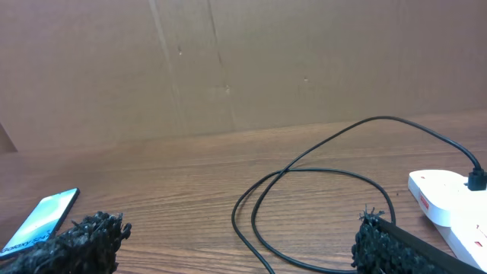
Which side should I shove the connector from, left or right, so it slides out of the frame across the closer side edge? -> left
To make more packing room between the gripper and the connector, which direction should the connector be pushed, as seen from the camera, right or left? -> right
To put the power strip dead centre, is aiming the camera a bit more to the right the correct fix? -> yes
